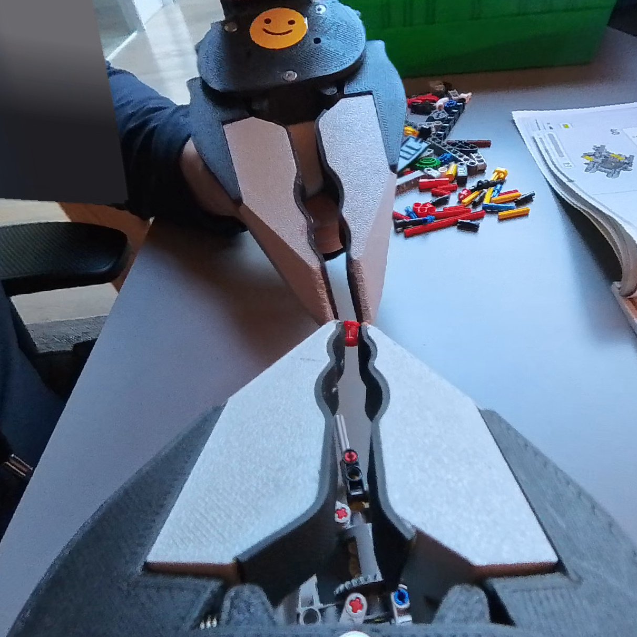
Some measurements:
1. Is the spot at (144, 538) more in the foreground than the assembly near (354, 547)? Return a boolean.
true
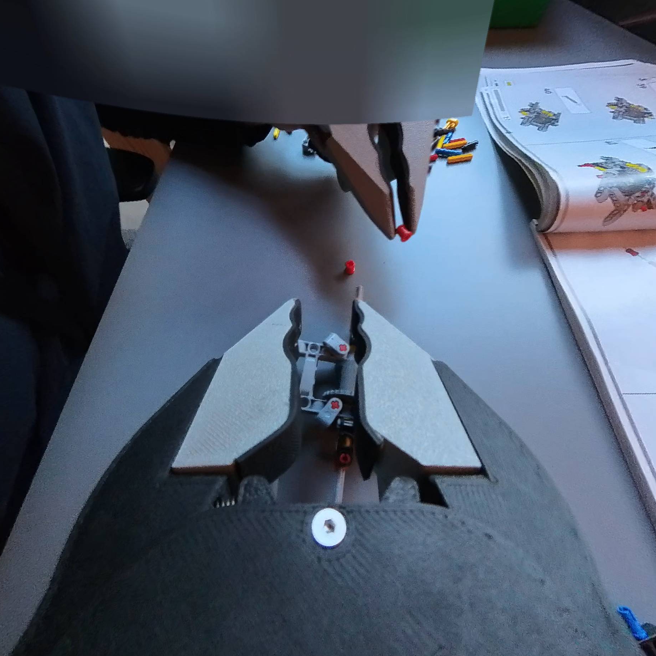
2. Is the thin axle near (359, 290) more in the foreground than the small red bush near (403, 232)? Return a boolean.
false
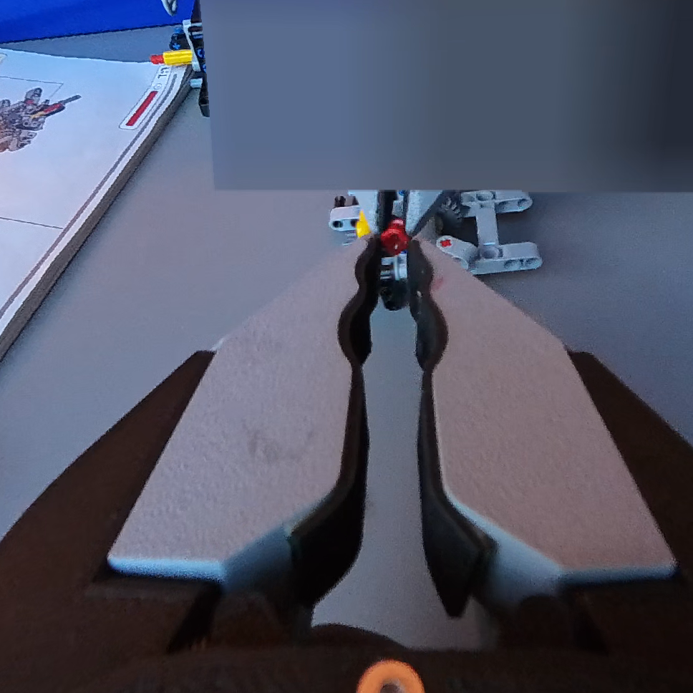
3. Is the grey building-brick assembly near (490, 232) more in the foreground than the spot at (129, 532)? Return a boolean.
false
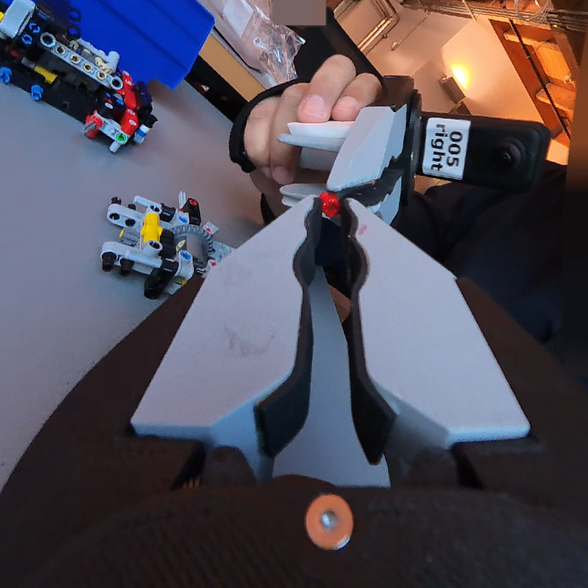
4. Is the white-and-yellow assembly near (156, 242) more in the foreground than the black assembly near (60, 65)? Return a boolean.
true
